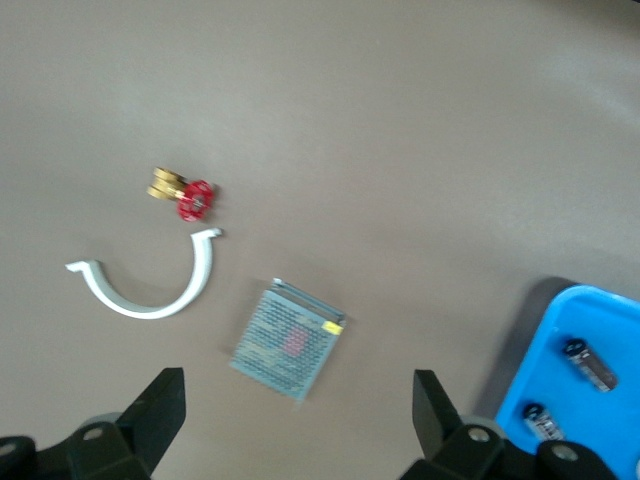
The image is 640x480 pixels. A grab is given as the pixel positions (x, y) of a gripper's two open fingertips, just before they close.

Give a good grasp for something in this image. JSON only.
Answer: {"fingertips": [[163, 298], [169, 320]]}

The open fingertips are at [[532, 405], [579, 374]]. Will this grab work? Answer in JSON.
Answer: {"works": false, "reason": "finger_hits_object"}

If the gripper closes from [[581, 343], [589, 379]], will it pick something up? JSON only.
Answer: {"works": false, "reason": "too_narrow"}

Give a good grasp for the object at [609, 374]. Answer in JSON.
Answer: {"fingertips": [[568, 372], [602, 349]]}

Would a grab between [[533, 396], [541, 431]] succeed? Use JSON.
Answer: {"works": true}

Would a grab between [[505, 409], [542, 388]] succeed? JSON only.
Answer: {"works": false, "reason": "slips"}

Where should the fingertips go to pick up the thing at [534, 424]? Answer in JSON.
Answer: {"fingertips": [[519, 427], [554, 404]]}

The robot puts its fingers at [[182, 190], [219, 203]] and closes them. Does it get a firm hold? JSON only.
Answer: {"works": true}

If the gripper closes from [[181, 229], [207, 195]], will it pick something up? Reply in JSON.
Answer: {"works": false, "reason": "finger_hits_object"}

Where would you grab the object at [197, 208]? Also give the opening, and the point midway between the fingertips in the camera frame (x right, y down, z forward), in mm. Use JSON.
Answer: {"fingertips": [[185, 228], [212, 171]], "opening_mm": 78, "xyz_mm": [-151, -53, 470]}

